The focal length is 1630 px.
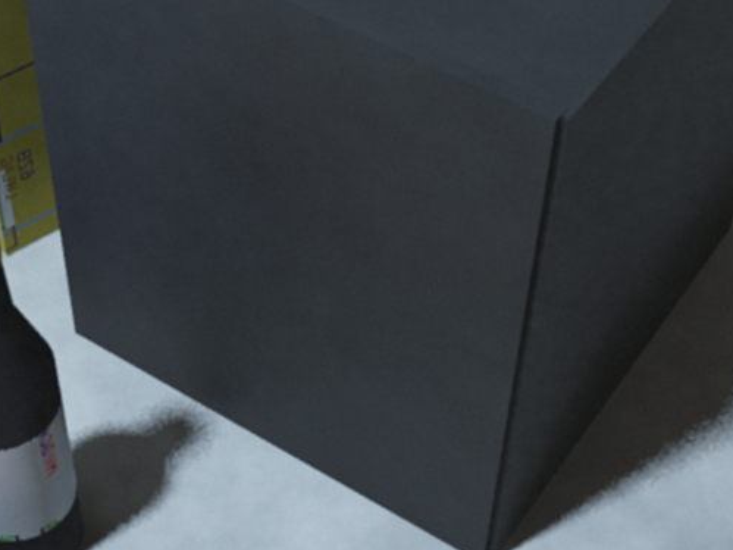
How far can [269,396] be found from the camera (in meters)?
0.874

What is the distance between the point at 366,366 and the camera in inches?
31.63

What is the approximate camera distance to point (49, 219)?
3.272ft

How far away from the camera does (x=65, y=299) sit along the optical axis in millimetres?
971

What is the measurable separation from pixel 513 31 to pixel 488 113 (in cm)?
4.1

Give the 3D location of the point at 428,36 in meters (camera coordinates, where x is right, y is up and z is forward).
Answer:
(0.025, 0.096, 0.657)

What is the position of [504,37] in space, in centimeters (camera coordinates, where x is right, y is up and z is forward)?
(5.6, 9.5, 65.8)

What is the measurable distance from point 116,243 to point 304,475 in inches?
6.41

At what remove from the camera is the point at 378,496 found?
2.870ft

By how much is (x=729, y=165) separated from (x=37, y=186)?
1.330 feet

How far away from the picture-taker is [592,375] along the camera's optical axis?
2.853 ft

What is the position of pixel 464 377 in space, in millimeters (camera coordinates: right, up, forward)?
(46, -48, 762)

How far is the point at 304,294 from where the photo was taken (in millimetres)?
795

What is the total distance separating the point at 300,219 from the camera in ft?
2.487

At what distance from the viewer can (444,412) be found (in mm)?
790
